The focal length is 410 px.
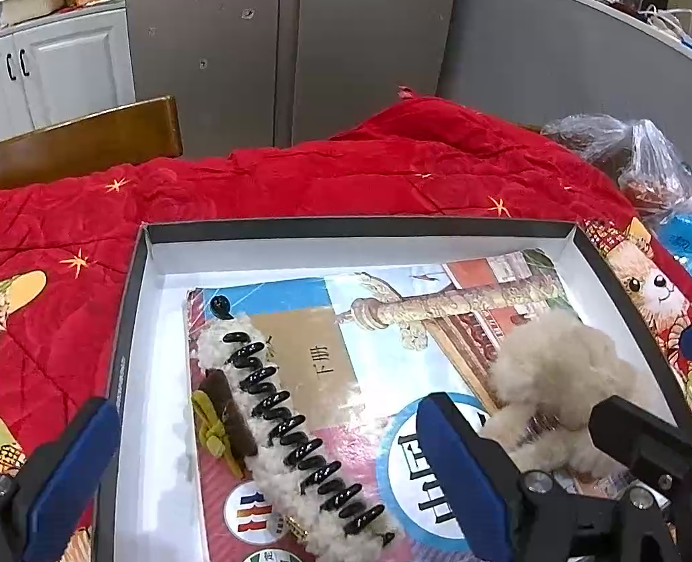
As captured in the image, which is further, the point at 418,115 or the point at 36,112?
the point at 36,112

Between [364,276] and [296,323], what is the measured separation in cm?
5.5

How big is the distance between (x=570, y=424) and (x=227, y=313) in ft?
0.552

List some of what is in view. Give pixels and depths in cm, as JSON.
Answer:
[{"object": "red bear quilt", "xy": [213, 184], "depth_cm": 29.9}, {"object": "box lid", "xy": [145, 305], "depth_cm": 19.5}, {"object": "fuzzy black-toothed hair clip", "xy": [291, 445], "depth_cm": 14.5}]

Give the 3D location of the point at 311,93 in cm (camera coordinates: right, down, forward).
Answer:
(-8.2, -52.8, 107.5)

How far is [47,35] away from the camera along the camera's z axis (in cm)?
93.4

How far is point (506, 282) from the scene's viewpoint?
271mm

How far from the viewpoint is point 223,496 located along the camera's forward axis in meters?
0.150

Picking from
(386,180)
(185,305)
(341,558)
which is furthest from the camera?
(386,180)

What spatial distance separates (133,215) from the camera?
26.4 cm

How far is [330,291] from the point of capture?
0.783ft

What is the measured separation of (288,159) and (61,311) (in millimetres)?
225

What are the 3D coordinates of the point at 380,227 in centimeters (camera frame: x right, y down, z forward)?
(2.2, -3.3, 25.0)

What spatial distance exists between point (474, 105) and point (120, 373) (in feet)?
4.001

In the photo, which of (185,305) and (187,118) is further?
(187,118)

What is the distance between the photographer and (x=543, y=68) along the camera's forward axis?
832 millimetres

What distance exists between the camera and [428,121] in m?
0.399

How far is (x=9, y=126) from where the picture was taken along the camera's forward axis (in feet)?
3.537
